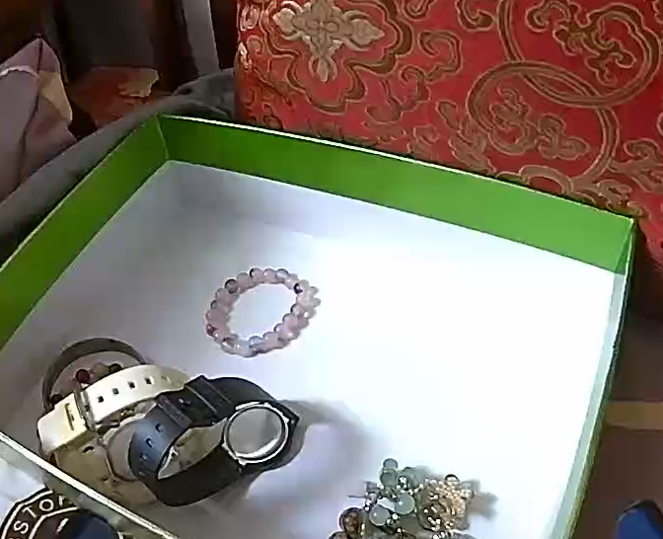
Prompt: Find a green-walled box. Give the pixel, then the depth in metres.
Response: (398, 174), 0.302 meters

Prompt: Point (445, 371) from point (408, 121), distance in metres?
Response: distance from point (445, 371) to point (408, 121) is roughly 0.121 meters

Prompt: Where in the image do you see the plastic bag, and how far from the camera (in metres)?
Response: I don't see a plastic bag.

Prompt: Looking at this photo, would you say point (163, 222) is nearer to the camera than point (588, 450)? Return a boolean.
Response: False

